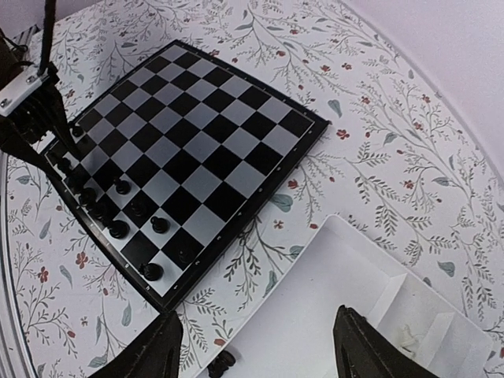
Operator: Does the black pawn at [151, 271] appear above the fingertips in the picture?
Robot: Yes.
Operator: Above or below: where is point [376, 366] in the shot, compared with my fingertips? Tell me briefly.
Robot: In the shot, point [376, 366] is below the fingertips.
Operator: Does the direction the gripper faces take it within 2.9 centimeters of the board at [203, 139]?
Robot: No
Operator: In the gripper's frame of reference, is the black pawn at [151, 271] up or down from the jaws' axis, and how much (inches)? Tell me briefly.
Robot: Move 3.3 inches down.
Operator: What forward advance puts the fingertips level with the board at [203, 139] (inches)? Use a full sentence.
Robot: The fingertips would draw even with the board at [203, 139] after a forward move of 9.1 inches.
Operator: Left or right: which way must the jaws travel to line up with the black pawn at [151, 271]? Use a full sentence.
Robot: To reach the black pawn at [151, 271], the hand has to go left.
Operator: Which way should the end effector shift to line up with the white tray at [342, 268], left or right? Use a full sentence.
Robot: In the photo, the white tray at [342, 268] is found to the right of the gripper.
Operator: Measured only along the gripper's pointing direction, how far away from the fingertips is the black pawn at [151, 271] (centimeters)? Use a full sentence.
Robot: Along the gripper's pointing direction, the black pawn at [151, 271] lies ahead of the fingertips by 11.5 centimeters.
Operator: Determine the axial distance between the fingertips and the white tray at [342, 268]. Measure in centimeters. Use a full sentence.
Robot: The axial distance from the jaws to the white tray at [342, 268] is 13.6 centimeters.
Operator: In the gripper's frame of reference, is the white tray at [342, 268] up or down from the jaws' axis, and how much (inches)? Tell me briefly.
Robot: It's 3.9 inches down.
